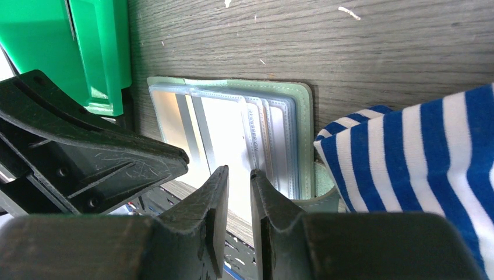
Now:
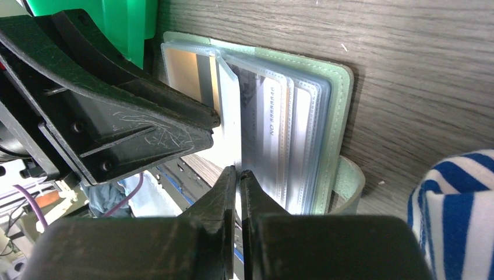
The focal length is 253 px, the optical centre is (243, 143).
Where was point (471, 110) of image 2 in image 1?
[347, 86]
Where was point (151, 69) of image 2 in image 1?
[133, 114]
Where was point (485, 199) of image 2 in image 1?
[342, 134]
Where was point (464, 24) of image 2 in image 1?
[323, 30]
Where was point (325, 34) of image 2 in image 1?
[249, 55]
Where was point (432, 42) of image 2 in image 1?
[311, 45]
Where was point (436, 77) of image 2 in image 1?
[321, 68]
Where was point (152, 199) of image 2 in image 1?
hidden
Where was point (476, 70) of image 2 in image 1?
[340, 58]
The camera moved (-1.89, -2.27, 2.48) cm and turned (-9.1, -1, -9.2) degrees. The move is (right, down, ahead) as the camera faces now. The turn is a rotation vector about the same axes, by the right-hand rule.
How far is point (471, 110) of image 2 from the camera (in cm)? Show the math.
Same point in image 1: (347, 86)
Lens distortion: small
Corrected for the turn = (347, 86) rotated by (9.1, 1, 9.2) degrees = (369, 61)
Parallax in x = 369 - 471 = -102 px
Pixels from centre = 369 - 243 = 126 px
Depth = (focal length * move right - pixels from centre * move ahead) / parallax = (253 * (-1.89) - 126 * 2.48) / (-102) = (-478.17 - 312.48) / (-102) = -790.65 / (-102) = 7.8 cm
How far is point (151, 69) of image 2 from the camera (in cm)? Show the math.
Same point in image 1: (133, 114)
Lens distortion: small
Corrected for the turn = (133, 114) rotated by (9.1, 1, 9.2) degrees = (144, 55)
Parallax in y = 55 - 69 = -14 px
Pixels from centre = 55 - 143 = -88 px
Depth = (focal length * move down - pixels from centre * move ahead) / parallax = (253 * (-2.27) - (-88) * 2.48) / (-14) = (-574.31 - (-218.24)) / (-14) = -356.07 / (-14) = 25.4 cm
